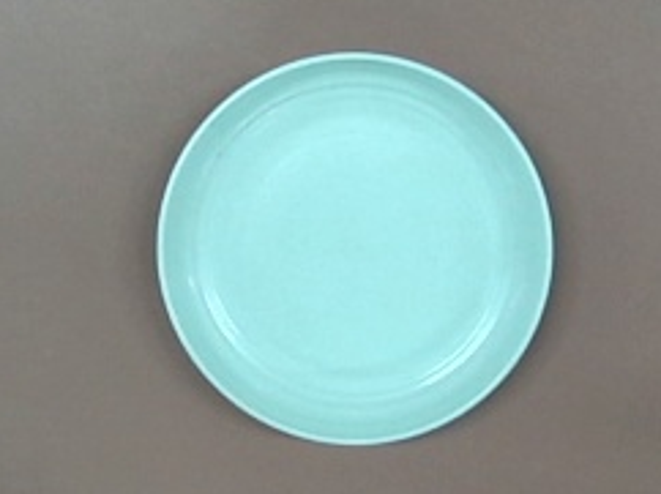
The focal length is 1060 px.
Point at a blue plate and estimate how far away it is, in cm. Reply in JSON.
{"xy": [356, 233], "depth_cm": 55.2}
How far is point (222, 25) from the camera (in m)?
0.540
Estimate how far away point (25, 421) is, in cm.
57.5
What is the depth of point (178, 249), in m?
0.537
